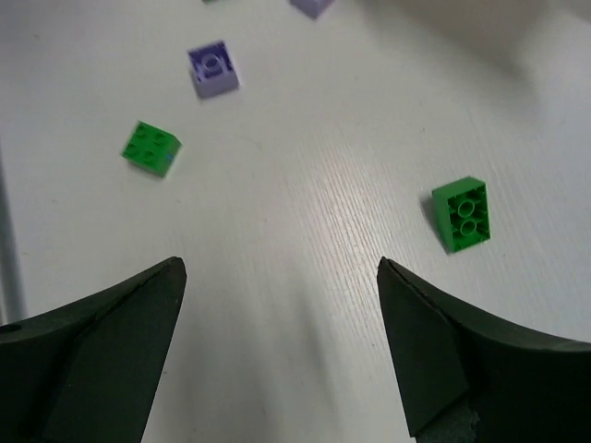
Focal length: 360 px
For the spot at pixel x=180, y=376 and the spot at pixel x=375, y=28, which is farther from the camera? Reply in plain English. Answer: I'd go with the spot at pixel x=375, y=28.
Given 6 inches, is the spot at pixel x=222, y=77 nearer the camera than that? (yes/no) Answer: no
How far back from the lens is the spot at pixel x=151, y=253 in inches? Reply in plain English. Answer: 11.1 inches, roughly.
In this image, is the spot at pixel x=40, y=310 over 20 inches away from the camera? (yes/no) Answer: no
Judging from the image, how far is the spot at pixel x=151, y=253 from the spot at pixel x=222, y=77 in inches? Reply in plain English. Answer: About 5.9 inches apart.
